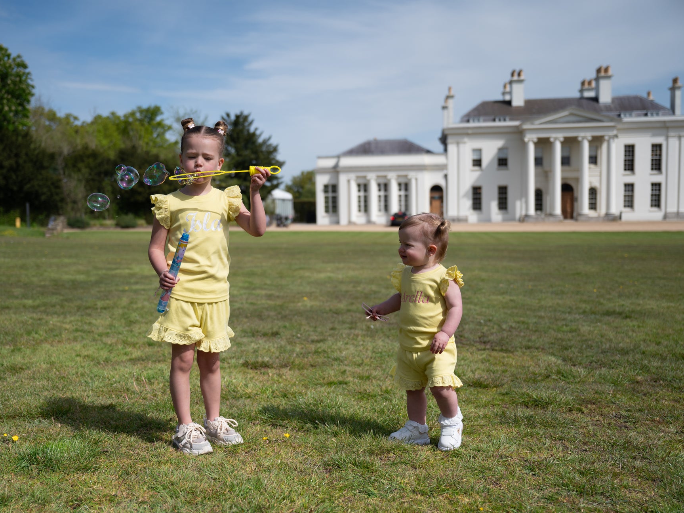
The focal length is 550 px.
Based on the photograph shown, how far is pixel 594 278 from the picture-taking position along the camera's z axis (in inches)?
442

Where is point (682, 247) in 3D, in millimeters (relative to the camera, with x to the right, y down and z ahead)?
(12290, -328, 20378)

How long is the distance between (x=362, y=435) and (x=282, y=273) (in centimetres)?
932

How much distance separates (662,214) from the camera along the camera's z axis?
53944mm

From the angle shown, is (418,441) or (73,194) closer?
(418,441)

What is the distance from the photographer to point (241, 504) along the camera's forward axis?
2445mm

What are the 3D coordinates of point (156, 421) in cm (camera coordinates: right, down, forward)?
(-119, 105, 350)

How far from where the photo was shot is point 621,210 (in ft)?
177

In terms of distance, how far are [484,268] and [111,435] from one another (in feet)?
37.4

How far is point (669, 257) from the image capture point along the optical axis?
16021 mm

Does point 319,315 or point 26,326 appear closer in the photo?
point 26,326

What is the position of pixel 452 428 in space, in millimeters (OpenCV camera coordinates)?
(629, 980, 3169)

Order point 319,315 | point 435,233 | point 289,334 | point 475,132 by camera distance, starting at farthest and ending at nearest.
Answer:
1. point 475,132
2. point 319,315
3. point 289,334
4. point 435,233

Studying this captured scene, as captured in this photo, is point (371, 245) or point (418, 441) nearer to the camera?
point (418, 441)

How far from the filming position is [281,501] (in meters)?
2.49

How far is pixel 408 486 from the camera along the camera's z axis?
267 centimetres

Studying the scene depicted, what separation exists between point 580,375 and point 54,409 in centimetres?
397

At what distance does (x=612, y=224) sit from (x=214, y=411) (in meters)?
47.2

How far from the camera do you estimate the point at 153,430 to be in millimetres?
3361

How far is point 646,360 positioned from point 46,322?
21.1 ft

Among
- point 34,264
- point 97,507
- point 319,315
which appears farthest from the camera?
point 34,264

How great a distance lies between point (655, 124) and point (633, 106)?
4.10 metres

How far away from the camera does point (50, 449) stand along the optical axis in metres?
2.88
